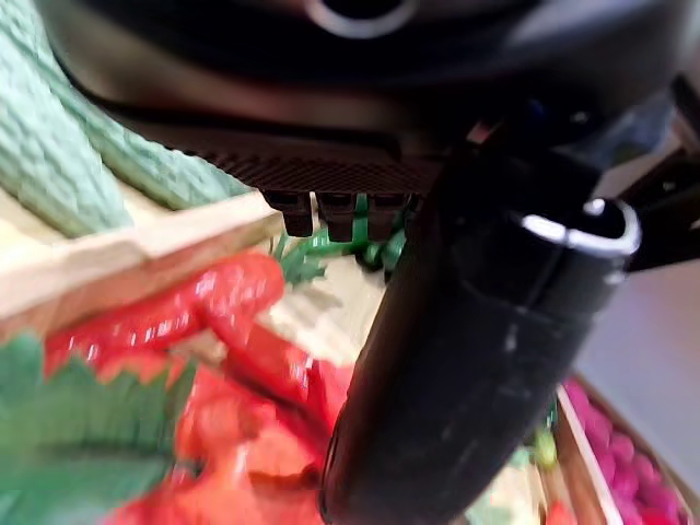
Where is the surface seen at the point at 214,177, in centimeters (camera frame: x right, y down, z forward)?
(-10.3, -6.7, 22.5)

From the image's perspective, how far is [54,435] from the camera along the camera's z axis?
67mm

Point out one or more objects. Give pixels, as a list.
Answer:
- carrots (219, 301)

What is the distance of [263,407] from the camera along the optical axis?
5.51 inches

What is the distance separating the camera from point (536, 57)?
0.132 ft

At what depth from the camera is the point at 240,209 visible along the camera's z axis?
191 mm

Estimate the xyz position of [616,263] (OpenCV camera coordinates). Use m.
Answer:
(0.033, -0.002, 0.044)

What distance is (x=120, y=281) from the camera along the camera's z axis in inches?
4.82

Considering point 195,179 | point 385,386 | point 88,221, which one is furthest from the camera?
point 195,179

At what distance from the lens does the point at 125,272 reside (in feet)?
0.399

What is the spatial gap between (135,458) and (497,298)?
8.1 cm

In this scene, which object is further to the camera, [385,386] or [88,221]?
[88,221]

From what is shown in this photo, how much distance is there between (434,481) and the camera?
6.7cm

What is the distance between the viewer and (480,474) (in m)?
0.064

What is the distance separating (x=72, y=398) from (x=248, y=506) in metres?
0.046

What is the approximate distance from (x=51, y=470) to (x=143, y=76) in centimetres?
7.4

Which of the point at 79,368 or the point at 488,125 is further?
the point at 79,368

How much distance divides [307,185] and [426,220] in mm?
38
